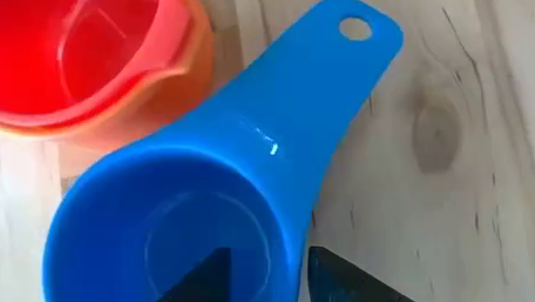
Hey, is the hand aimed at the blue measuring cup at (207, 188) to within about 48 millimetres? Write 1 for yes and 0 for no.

1

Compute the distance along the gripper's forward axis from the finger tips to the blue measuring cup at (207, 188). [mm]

For the fingertips to be even with the blue measuring cup at (207, 188), the arm must advance 36 millimetres.

